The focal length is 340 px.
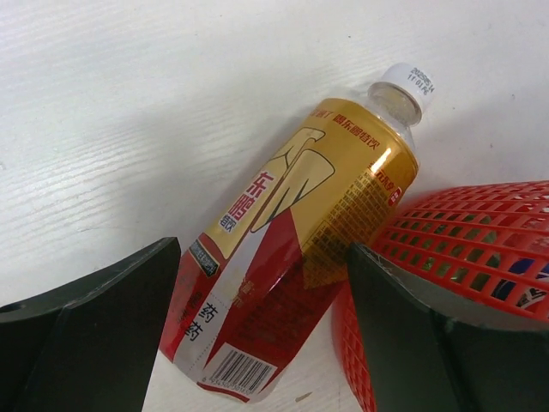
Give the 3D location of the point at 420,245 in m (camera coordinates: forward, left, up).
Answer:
(0.161, -0.071, -0.017)

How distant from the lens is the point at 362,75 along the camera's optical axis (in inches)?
8.02

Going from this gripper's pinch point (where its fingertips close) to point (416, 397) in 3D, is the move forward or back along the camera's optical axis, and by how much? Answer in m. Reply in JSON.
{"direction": "back", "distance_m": 0.071}

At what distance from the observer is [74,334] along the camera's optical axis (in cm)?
7.3

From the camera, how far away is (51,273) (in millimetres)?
173

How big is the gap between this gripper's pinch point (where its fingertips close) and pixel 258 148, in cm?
6.8

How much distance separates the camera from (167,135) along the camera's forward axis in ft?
0.586

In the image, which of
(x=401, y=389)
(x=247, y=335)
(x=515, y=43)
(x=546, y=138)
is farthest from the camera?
(x=546, y=138)

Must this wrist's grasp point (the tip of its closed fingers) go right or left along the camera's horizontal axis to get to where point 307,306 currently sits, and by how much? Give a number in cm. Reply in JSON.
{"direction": "right", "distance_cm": 2.0}

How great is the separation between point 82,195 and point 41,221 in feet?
0.078

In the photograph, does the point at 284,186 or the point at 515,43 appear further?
the point at 515,43

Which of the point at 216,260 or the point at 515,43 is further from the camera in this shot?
the point at 515,43

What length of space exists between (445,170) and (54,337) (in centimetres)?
23.7

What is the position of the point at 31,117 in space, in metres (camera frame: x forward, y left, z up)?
(0.160, 0.116, 0.045)

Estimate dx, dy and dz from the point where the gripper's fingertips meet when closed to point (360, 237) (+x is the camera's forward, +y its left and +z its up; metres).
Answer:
(0.001, -0.044, 0.005)

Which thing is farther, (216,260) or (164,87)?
(164,87)

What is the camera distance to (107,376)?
3.49 inches

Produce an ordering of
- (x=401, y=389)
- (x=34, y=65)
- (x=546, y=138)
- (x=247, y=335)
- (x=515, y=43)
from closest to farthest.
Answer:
(x=401, y=389) → (x=247, y=335) → (x=34, y=65) → (x=515, y=43) → (x=546, y=138)

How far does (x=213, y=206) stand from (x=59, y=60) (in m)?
0.103

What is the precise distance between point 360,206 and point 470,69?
15.4cm

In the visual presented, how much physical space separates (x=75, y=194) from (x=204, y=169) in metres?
0.066

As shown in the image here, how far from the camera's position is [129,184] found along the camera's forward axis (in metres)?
0.177

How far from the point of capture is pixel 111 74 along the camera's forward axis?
0.167 m

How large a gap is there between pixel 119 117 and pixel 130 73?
0.023 meters

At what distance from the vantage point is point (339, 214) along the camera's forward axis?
0.143 m

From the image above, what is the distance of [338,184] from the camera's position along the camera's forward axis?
143 millimetres

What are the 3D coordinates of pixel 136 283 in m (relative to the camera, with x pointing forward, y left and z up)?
(0.107, 0.043, -0.023)
